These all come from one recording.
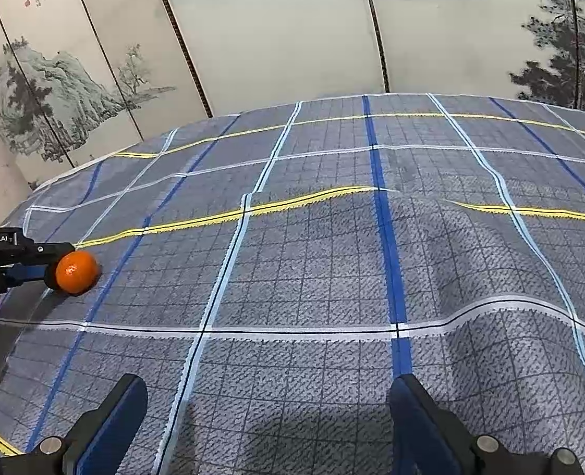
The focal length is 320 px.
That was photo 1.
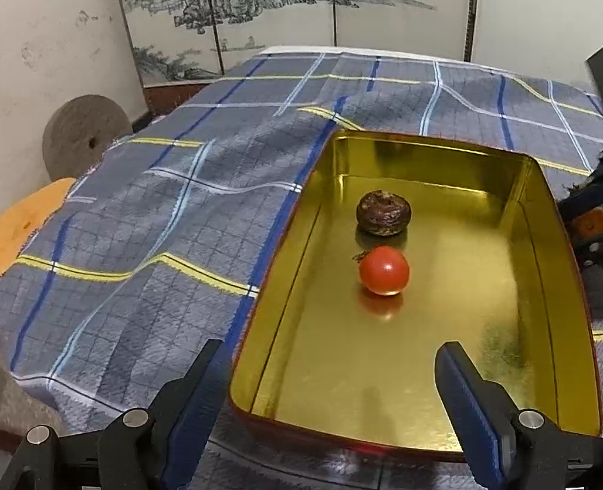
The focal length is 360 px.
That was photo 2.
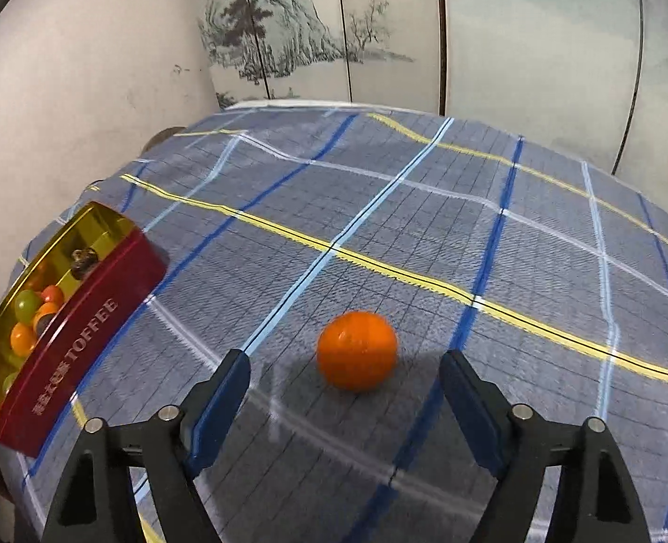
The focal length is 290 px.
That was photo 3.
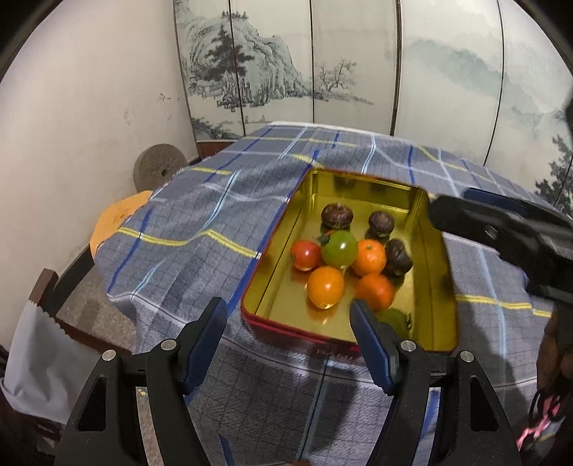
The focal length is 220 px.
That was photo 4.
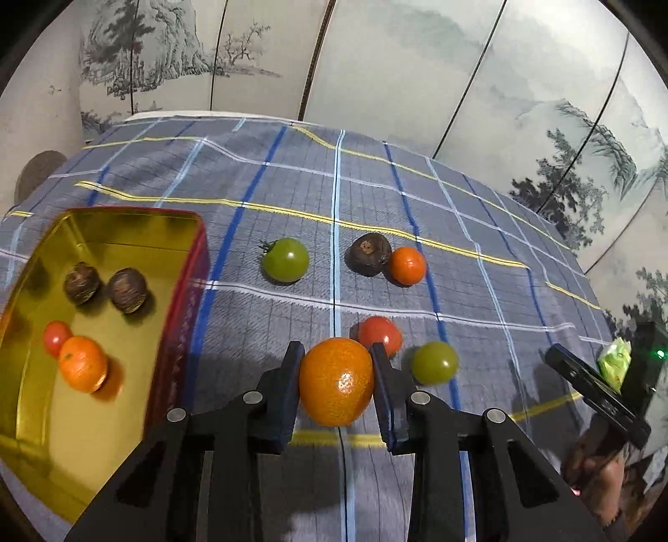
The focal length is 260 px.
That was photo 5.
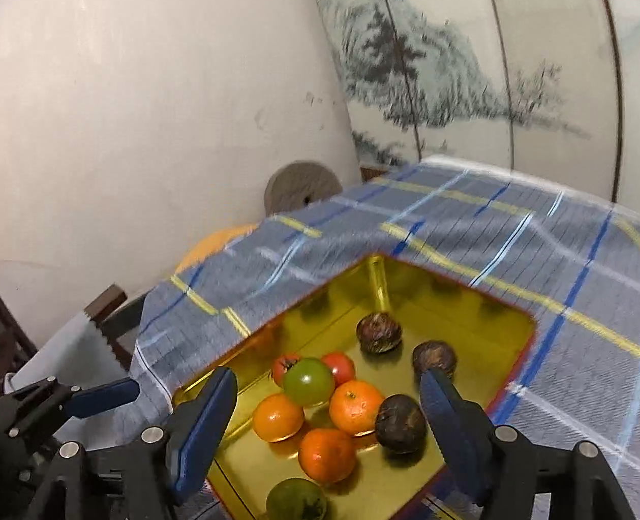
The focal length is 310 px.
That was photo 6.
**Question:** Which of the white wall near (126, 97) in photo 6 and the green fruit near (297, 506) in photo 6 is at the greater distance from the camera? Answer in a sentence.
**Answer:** That would be the white wall.

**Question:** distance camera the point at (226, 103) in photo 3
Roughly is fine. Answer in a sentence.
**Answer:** It's 1.45 m away.

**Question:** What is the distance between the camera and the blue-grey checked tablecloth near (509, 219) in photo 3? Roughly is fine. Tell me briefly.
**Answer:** 0.21 m from the camera.

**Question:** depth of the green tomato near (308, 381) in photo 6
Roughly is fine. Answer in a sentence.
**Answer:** That's 0.20 m.

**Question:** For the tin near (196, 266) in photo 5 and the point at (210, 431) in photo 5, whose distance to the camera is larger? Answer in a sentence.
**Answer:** The tin near (196, 266) in photo 5 is the farther one.

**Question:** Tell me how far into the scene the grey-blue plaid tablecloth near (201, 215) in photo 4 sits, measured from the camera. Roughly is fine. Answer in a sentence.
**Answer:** It's about 0.32 m away.

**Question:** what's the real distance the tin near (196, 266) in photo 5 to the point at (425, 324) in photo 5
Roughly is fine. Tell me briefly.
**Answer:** 0.20 m or so.

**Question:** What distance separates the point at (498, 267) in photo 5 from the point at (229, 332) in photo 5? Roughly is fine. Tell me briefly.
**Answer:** About 0.35 m, straight-line.

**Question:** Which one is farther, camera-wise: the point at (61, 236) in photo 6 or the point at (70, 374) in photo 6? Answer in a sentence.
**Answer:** The point at (61, 236) in photo 6, it's more distant.

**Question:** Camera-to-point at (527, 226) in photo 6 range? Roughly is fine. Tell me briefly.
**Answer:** About 0.32 m.

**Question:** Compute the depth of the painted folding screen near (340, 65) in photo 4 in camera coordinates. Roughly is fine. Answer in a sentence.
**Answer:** It's about 0.79 m away.

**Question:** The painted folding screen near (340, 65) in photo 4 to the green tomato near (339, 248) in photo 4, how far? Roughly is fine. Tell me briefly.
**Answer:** Best guess: 1.08 m.

